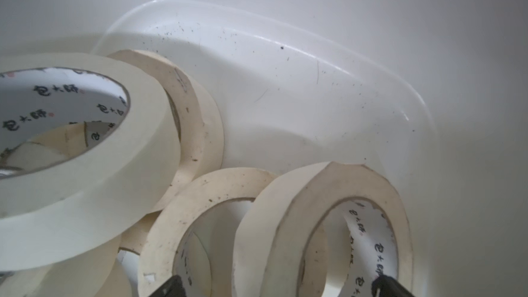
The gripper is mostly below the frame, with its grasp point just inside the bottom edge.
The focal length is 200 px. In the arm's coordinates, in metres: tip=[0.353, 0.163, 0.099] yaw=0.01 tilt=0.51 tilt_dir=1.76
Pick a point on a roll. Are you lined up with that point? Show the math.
Roll: pixel (66, 206)
Going straight down, the gripper lands at: (291, 239)
Gap right in the picture ≈ -0.082 m
Gap up in the picture ≈ 0.039 m
Picture right, in the arm's axes = (cos(yaw), sin(yaw)) = (cos(0.01), sin(0.01)) = (1.000, 0.010)
Picture up, in the arm's axes = (-sin(yaw), cos(yaw)) = (-0.010, 1.000)
Move = gap right * picture right + gap up * picture up = -0.082 * (1.000, 0.010) + 0.039 * (-0.010, 1.000) = (-0.082, 0.038) m
Goal = tip + move = (0.353, 0.163) + (-0.082, 0.038) = (0.271, 0.201) m
Distance to move = sqrt((-0.082)^2 + 0.038^2) = 0.090 m
Lined up (within 0.02 m)? 0.090 >= 0.02, so no
